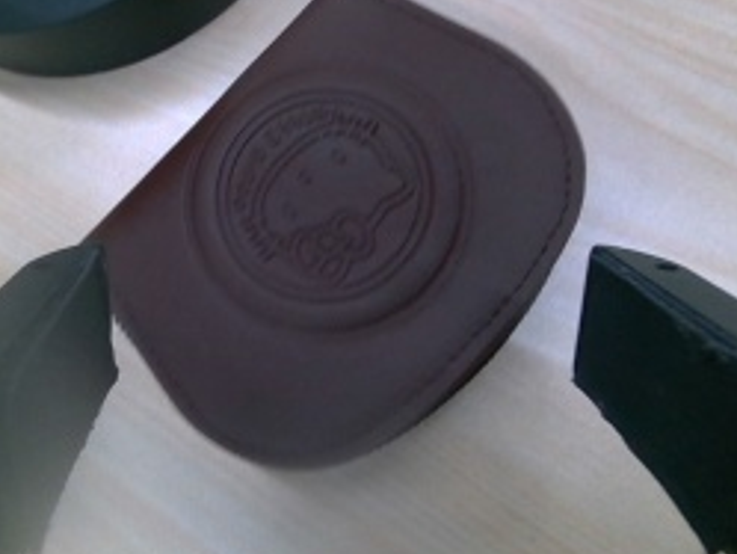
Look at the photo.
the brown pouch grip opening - 106 mm
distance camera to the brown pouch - 141 mm
